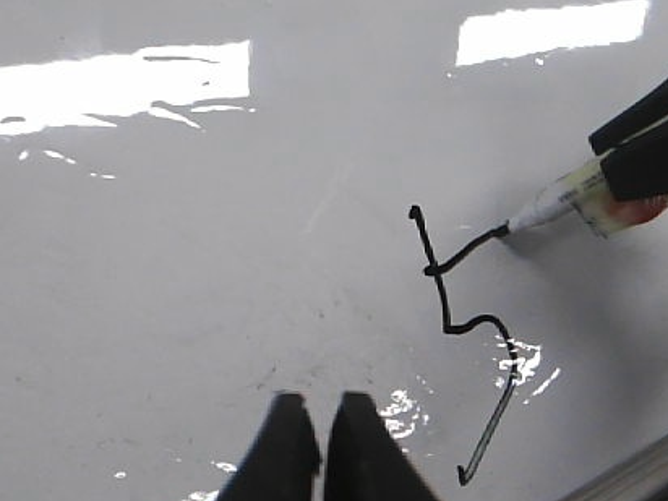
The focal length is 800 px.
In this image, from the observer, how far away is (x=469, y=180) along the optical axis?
384mm

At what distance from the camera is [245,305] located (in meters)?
0.30

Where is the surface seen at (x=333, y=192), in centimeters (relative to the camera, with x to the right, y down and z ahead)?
(0.0, -2.5, 34.2)

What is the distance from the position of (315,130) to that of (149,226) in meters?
0.09

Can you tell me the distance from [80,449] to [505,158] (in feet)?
0.80

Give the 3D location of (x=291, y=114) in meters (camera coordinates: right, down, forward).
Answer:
(-0.019, -0.059, 0.342)

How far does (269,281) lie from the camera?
31.3cm

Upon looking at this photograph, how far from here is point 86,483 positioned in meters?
0.26

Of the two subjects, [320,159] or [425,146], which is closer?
[320,159]

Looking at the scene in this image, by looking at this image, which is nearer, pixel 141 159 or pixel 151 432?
pixel 151 432

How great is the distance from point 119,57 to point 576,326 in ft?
0.80

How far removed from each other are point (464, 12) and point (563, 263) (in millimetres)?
140

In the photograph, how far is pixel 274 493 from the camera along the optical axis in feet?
0.28

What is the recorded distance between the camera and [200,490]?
277 mm

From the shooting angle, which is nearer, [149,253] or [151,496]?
[151,496]

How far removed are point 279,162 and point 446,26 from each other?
0.13 m

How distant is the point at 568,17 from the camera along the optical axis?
458mm

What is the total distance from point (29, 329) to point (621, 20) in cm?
38.8

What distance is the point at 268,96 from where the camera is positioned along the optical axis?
0.34 metres

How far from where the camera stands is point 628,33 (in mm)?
482

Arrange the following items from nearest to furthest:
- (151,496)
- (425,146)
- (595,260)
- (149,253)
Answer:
(151,496) → (149,253) → (425,146) → (595,260)

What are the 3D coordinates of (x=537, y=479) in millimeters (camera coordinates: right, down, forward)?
(88, 99, 352)

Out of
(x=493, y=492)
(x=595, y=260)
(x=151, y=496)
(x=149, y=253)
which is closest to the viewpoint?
(x=151, y=496)
